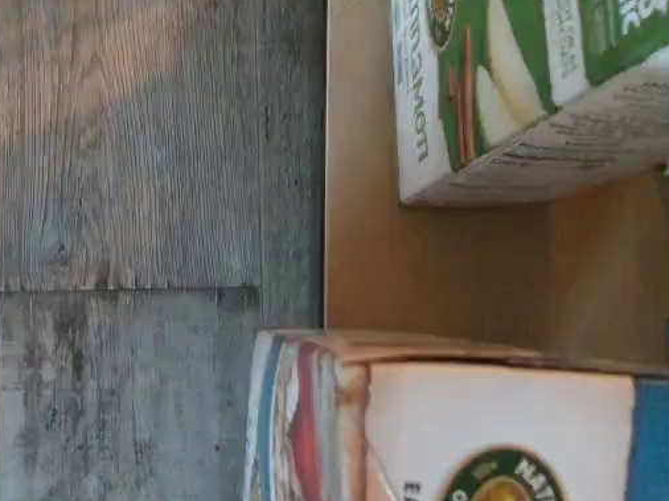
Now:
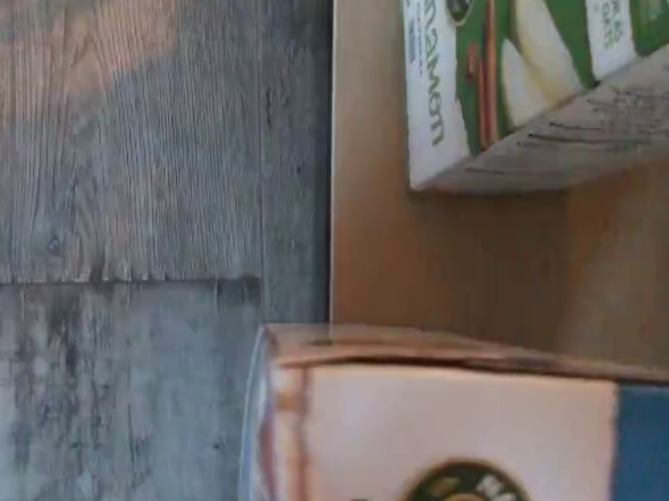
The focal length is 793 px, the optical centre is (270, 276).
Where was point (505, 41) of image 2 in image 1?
[480, 67]
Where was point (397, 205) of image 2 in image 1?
[387, 217]
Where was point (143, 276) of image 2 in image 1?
[146, 284]
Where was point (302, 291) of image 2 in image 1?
[299, 298]
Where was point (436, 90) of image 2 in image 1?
[421, 110]
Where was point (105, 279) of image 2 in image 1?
[110, 287]
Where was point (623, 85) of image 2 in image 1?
[580, 111]
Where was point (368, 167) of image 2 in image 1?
[360, 180]
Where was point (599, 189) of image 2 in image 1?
[580, 201]
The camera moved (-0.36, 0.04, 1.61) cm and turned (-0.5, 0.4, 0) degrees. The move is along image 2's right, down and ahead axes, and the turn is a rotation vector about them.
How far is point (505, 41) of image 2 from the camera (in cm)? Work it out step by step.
Match in image 1: (480, 67)
Lens distortion: small
With the camera's turn undone = (480, 67) rotated by (0.5, -0.4, 0) degrees = (475, 60)
Shift in x = 475 - 505 = -30 px
Pixels from centre = 475 - 270 = 205 px
Depth = (focal length · move right - pixels from centre · move ahead) / shift = (793 · (-0.36) - 205 · 1.61) / (-30) = (-285.48 - 330.05) / (-30) = -615.53 / (-30) = 20.5 cm
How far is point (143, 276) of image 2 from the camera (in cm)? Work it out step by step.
Match in image 1: (146, 284)
Lens distortion: small
With the camera's turn undone = (146, 284) rotated by (0.5, -0.4, 0) degrees = (140, 277)
Shift in x = 140 - 143 = -3 px, too small to triangulate
Estimated depth ≈ 38.9 cm
